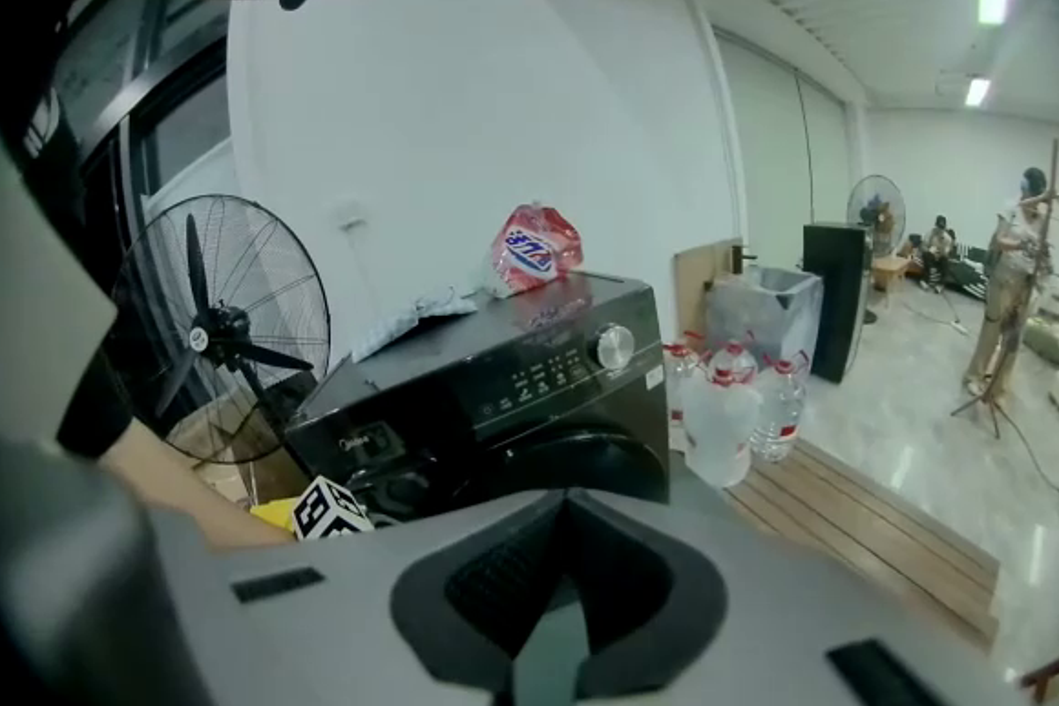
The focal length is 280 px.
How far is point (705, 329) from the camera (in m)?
1.595
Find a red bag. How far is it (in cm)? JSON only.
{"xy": [537, 247], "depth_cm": 59.8}
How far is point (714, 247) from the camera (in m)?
1.452
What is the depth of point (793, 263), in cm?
221.8
